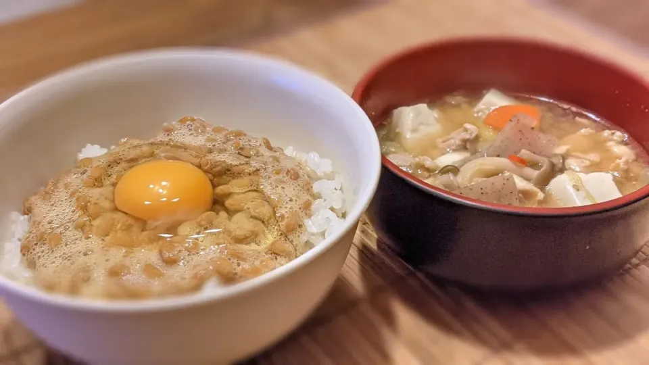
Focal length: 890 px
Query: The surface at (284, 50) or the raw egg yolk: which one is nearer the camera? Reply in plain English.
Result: The raw egg yolk is closest.
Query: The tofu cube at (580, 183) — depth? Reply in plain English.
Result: It's roughly 351 millimetres from the lens.
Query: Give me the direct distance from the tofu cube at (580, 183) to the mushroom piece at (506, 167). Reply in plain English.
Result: Around 29 millimetres, point to point.
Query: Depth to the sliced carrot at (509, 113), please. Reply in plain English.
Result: Roughly 397 millimetres from the viewpoint.
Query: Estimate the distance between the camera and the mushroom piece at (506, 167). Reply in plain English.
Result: I'd say 360 millimetres.
